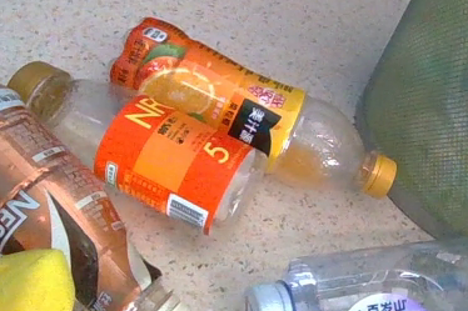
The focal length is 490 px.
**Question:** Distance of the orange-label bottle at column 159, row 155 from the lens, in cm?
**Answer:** 26.8 cm

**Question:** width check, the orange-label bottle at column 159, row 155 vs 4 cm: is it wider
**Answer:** yep

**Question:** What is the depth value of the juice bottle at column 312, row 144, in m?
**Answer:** 0.324 m

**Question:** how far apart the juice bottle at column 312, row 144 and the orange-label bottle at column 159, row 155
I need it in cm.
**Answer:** 10.2 cm

